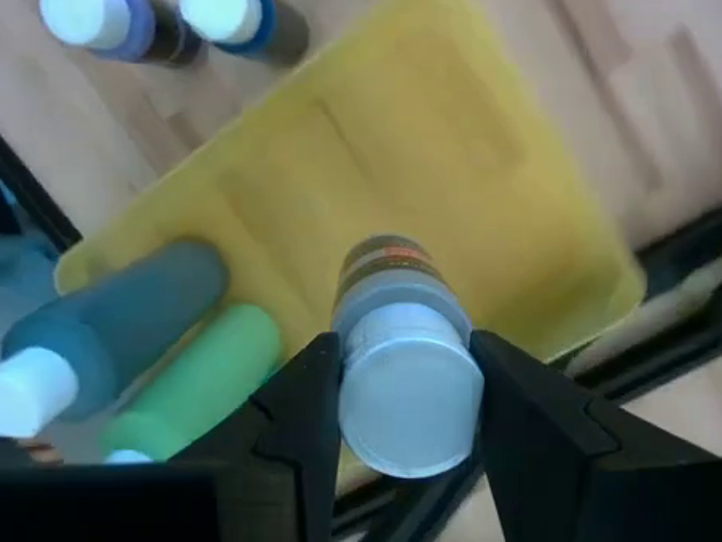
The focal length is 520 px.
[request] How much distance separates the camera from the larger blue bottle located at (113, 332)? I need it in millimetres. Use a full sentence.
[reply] Measured from the camera, the larger blue bottle located at (113, 332) is 219mm away.
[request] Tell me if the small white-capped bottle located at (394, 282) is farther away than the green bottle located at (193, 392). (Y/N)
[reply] N
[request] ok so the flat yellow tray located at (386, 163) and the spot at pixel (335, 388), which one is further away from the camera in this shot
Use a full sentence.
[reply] Of the flat yellow tray located at (386, 163) and the spot at pixel (335, 388), the one farther from the camera is the flat yellow tray located at (386, 163).
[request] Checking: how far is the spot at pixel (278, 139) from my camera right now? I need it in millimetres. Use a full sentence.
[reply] From where the picture was taken, the spot at pixel (278, 139) is about 309mm away.
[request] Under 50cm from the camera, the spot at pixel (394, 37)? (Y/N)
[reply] Y
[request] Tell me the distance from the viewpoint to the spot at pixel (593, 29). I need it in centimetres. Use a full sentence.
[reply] Along the camera's viewing axis, the spot at pixel (593, 29) is 27.0cm out.
